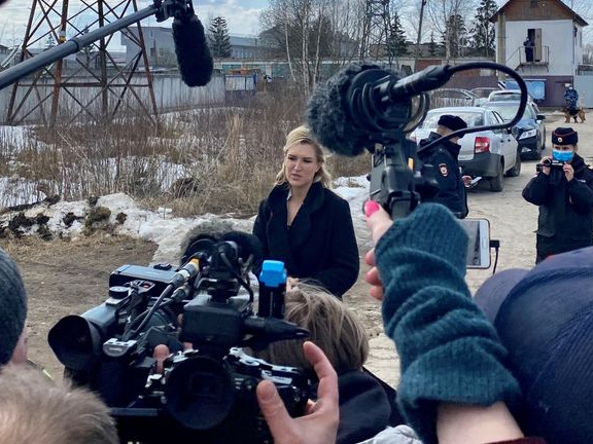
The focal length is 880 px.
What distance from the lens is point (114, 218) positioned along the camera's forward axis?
39.8 feet

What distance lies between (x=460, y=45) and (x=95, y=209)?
69751 mm

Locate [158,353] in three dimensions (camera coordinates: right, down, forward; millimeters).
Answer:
(-327, 310, 2091)

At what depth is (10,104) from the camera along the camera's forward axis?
2311cm

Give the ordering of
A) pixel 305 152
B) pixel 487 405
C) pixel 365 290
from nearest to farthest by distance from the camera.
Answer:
pixel 487 405, pixel 305 152, pixel 365 290

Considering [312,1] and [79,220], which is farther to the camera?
[312,1]

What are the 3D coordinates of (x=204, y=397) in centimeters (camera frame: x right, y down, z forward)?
(-18, 35, 176)

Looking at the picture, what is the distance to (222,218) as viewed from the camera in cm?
1205

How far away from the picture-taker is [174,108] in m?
19.5

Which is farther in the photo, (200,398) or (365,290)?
(365,290)

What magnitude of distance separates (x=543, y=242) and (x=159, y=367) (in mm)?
5154

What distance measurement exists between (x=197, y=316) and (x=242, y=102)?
17.2 meters

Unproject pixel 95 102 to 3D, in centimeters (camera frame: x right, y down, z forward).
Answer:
(-462, -276, 2039)

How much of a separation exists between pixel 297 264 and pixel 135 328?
9.34 ft

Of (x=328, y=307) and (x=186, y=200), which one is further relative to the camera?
(x=186, y=200)

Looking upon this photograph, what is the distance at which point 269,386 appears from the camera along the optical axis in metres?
1.73

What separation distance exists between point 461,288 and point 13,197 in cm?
1340

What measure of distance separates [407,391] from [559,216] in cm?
557

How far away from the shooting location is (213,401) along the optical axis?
5.73 ft

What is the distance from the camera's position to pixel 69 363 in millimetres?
2007

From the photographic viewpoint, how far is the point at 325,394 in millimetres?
1901

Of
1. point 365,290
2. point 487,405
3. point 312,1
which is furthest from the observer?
point 312,1

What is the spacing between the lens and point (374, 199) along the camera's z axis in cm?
166
